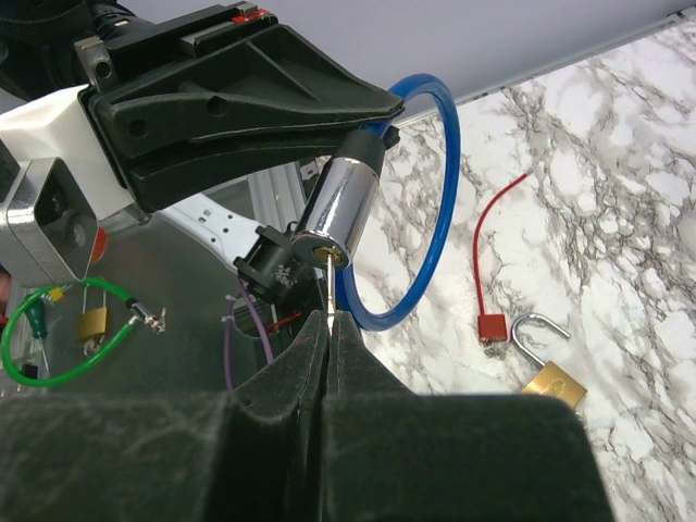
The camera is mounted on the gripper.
<question>How much does the wrist need to advance for the fingertips to be even with the cylinder?</question>
<answer>approx. 28 millimeters</answer>
